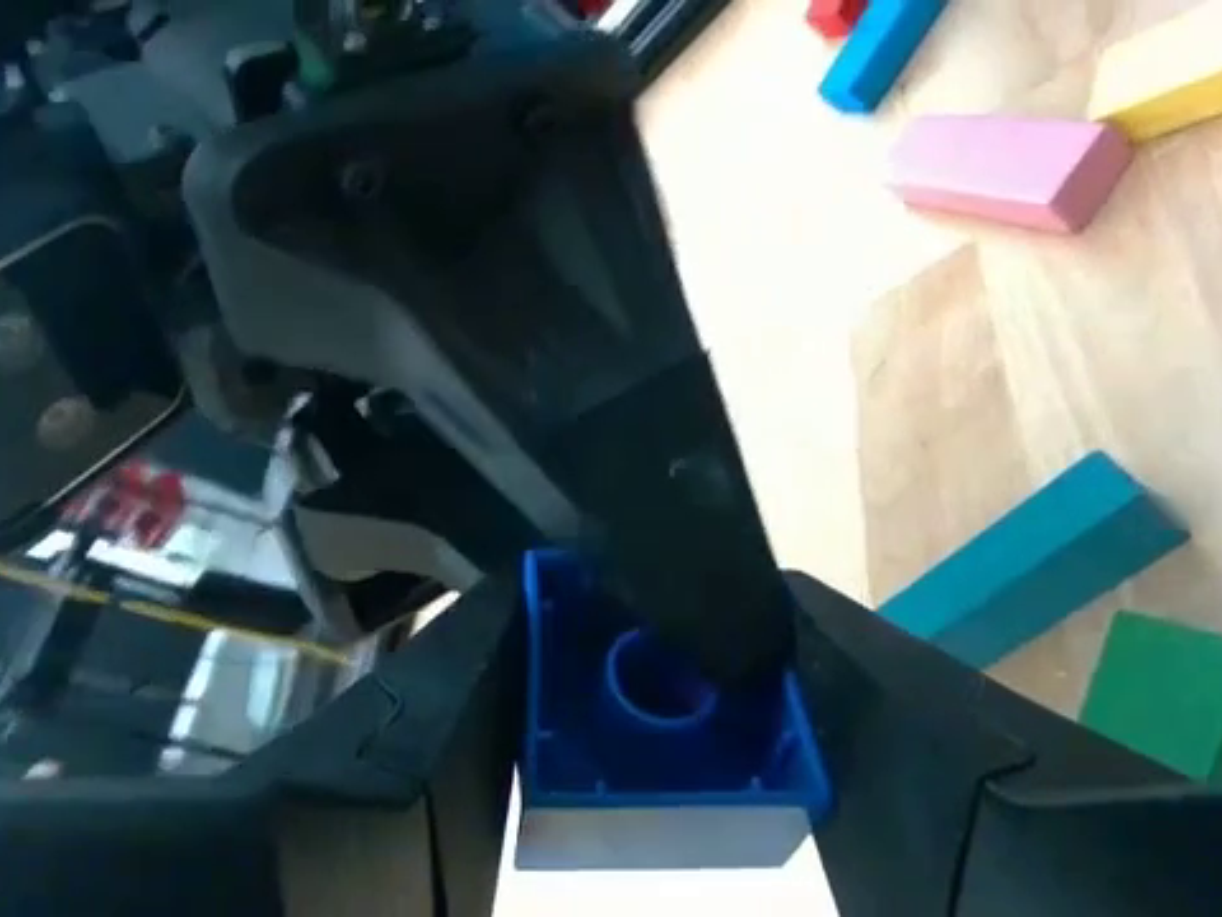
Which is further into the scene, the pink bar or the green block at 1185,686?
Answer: the pink bar
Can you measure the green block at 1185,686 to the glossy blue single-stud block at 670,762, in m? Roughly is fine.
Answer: 0.11 m
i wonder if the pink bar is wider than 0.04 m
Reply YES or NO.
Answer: NO
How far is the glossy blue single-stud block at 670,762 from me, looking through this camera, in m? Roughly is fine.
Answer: 0.09 m
